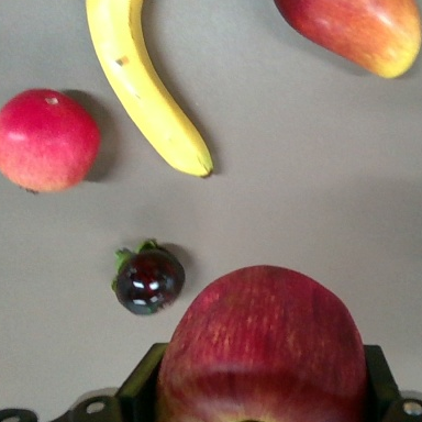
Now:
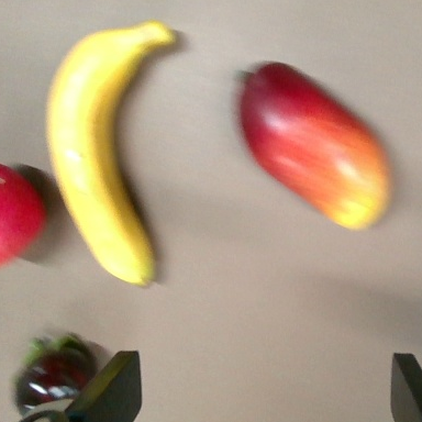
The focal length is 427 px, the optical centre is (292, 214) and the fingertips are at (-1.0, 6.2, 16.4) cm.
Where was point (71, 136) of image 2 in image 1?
[112, 43]
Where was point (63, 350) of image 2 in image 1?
[145, 251]
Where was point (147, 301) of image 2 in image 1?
[211, 194]
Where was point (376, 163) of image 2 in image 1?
[411, 8]
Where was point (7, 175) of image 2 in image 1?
[61, 97]
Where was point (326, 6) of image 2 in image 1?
out of view
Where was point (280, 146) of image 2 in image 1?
[318, 8]
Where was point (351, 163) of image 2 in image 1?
[389, 10]
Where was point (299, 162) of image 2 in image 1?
[340, 18]
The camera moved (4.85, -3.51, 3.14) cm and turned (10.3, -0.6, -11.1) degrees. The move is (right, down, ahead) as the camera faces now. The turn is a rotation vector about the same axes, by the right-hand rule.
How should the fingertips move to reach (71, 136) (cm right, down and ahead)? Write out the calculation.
In image 1: (112, 43)
Lens distortion: small
With the camera's turn undone = (112, 43) rotated by (-10.3, 0.6, 11.1) degrees = (154, 99)
Disparity in x = 154 − 71 = 83 px
Pixels from centre = 154 − 292 = -138 px
Depth = (focal length × move right − pixels from centre × move ahead) / disparity = (427 × 4.85 − (-138) × 3.14) / 83 = (2070.95 − (-433.32)) / 83 = 2504.27 / 83 = 30.2 cm
Right of the camera = (x − centre x) × depth / focal length = (71 − 292) × 30.2 / 427 = -15.6 cm
Down from the camera = (y − centre y) × depth / focal length = (136 − 214) × 30.2 / 427 = -5.5 cm
From the fingertips = (right, down, depth) − fingertips = (-15.6, -5.5, 30.2) − (-1.0, 6.2, 16.4) = (-14.6, -11.7, 13.8) cm
If I closed now, would that point be between the fingertips? no
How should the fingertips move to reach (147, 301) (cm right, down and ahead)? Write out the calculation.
In image 1: (211, 194)
Lens distortion: small
With the camera's turn undone = (211, 194) rotated by (-10.3, 0.6, 11.1) degrees = (213, 256)
Disparity in x = 213 − 147 = 66 px
Pixels from centre = 213 − 292 = -79 px
Depth = (focal length × move right − pixels from centre × move ahead) / disparity = (427 × 4.85 − (-79) × 3.14) / 66 = (2070.95 − (-248.06)) / 66 = 2319.01 / 66 = 35.1 cm
Right of the camera = (x − centre x) × depth / focal length = (147 − 292) × 35.1 / 427 = -11.9 cm
Down from the camera = (y − centre y) × depth / focal length = (301 − 214) × 35.1 / 427 = 7.2 cm
From the fingertips = (right, down, depth) − fingertips = (-11.9, 7.2, 35.1) − (-1.0, 6.2, 16.4) = (-10.9, 1.0, 18.7) cm
If I closed now, would that point be between the fingertips? no
